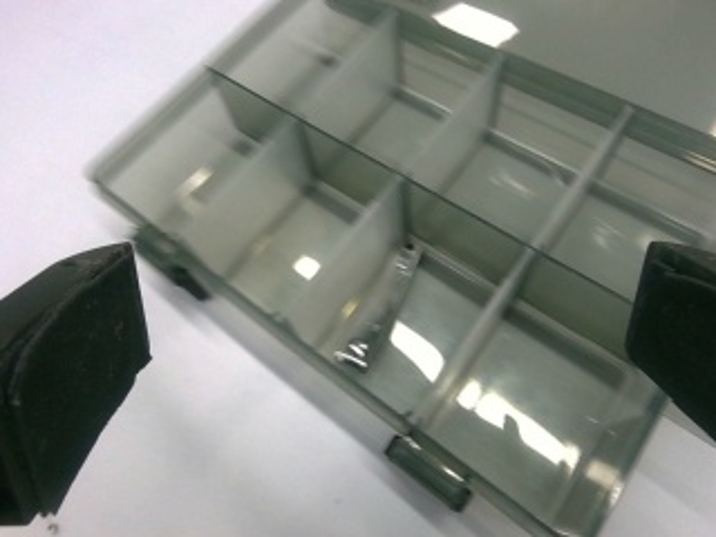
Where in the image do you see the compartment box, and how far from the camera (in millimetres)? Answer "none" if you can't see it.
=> (459, 269), 186 millimetres
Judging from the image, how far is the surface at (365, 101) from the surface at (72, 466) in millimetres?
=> 178 millimetres
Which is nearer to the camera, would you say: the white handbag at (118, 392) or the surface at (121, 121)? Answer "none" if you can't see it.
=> none
